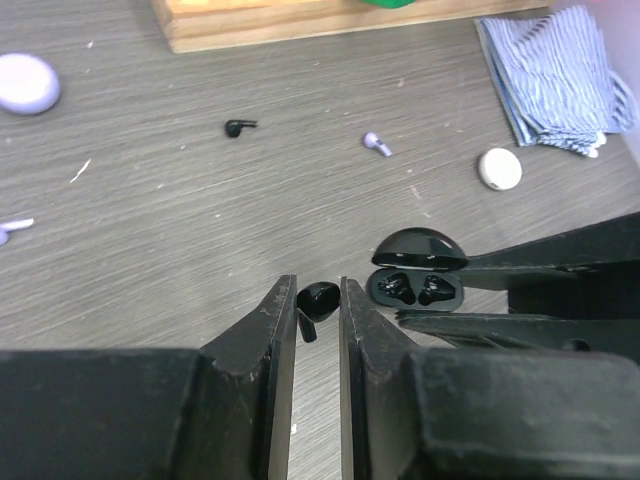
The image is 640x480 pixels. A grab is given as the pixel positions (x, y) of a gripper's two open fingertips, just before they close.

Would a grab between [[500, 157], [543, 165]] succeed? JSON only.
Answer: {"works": false, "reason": "finger_hits_object"}

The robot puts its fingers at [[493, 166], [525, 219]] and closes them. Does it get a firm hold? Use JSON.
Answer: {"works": false, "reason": "finger_hits_object"}

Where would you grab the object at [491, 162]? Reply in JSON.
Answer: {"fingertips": [[478, 146], [512, 197]]}

